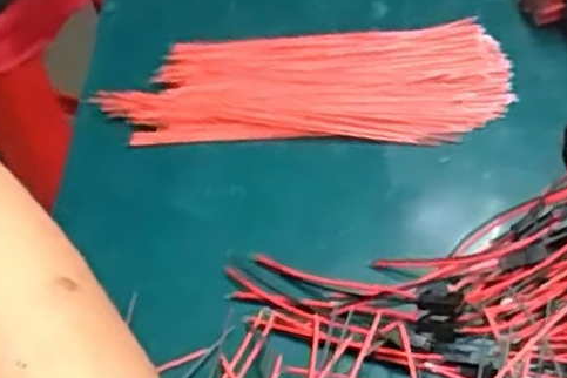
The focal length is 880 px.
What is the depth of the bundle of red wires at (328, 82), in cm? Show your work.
Opposite edges: (100, 110), (512, 77)
Physical size ≈ 22.2 cm
Size in pixels = sqrt((512 - 100)^2 + (110 - 77)^2) = 413 px
Depth = focal length * physical size / size in pixels = 880 * 22.2 / 413 = 47.3 cm
